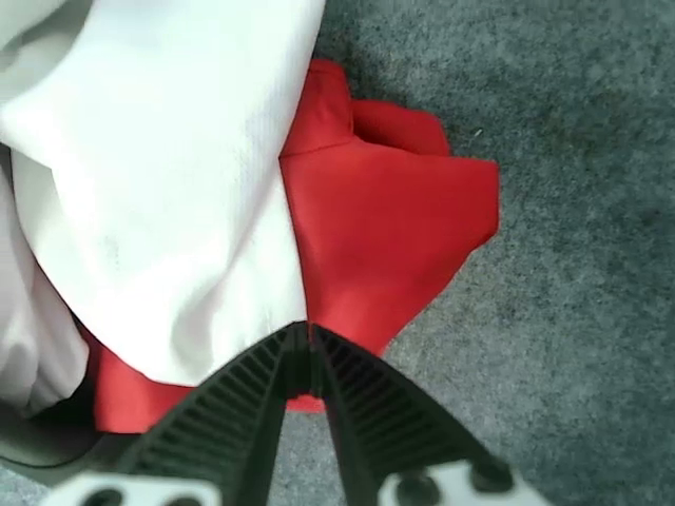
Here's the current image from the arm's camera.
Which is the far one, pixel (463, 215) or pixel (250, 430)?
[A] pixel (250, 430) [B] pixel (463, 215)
B
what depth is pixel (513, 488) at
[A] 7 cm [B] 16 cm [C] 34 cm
A
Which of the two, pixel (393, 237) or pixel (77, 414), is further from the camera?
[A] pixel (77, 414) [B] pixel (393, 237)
A
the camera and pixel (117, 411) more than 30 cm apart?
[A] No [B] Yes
A
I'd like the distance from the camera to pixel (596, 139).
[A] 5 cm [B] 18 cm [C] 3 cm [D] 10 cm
B
